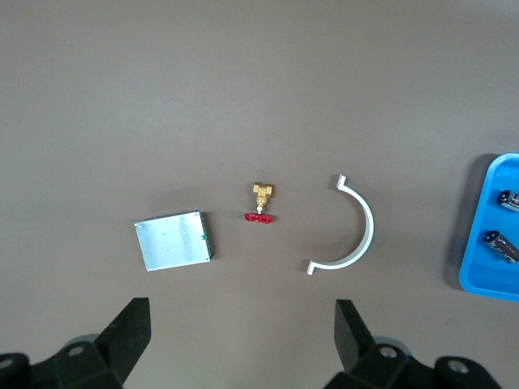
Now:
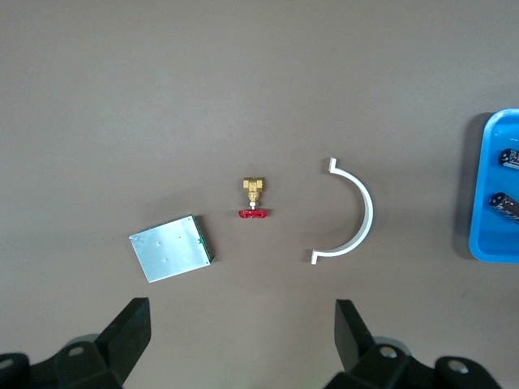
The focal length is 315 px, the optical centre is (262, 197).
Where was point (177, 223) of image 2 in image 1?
[183, 217]
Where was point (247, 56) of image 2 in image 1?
[275, 67]
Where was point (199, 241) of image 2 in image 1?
[203, 237]
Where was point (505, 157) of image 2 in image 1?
[504, 198]
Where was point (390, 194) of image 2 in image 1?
[391, 218]
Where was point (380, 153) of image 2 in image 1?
[387, 177]
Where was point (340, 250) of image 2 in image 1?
[336, 264]
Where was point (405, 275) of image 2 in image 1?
[395, 297]
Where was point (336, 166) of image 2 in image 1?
[345, 184]
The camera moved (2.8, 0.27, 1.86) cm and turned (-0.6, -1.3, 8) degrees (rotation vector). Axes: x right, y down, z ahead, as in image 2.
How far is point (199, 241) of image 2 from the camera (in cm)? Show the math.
In image 1: (203, 237)
Lens distortion: small
With the camera's turn undone = (203, 237) rotated by (0.6, 1.3, -8) degrees = (216, 241)
Shift in x = 216 − 199 = 17 px
Pixels from centre = 216 − 262 = -46 px
Depth = (focal length × move right − pixels from centre × move ahead) ÷ shift = (315 × 2.8 − (-46) × 1.86) ÷ 17 = (882 − (-85.56)) ÷ 17 = 967.56 ÷ 17 = 56.9 cm
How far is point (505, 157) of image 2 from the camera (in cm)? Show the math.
In image 1: (504, 198)
Lens distortion: small
With the camera's turn undone = (504, 198) rotated by (0.6, 1.3, -8) degrees = (513, 160)
Shift in x = 513 − 505 = 8 px, too small to triangulate
Depth by eye ≈ 52.6 cm
